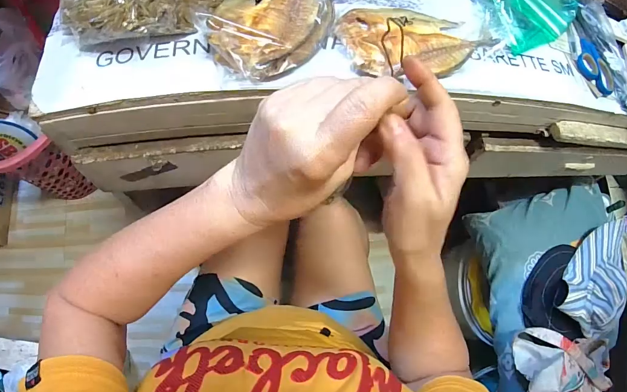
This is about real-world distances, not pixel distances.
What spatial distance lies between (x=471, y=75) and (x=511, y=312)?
1.464ft

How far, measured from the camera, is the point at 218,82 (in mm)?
306

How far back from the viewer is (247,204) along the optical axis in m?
0.236

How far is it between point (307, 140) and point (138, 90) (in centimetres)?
20.3

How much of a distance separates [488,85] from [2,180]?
1277 mm

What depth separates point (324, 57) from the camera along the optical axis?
13.05 inches

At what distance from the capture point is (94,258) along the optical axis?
0.269 metres

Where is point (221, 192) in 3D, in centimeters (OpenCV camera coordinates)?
(-6.2, -0.3, 24.5)

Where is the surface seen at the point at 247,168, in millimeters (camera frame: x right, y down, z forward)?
(-40, -17, 226)

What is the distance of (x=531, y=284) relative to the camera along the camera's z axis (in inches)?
22.61

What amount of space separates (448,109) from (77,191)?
103.4 cm

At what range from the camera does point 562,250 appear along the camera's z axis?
587 millimetres

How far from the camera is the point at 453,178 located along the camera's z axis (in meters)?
0.221

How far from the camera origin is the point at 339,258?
0.559 metres

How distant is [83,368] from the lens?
0.207m

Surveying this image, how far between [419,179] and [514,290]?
1.645 feet

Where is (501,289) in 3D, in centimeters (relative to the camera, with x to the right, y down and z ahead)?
(34.9, 16.5, 60.3)
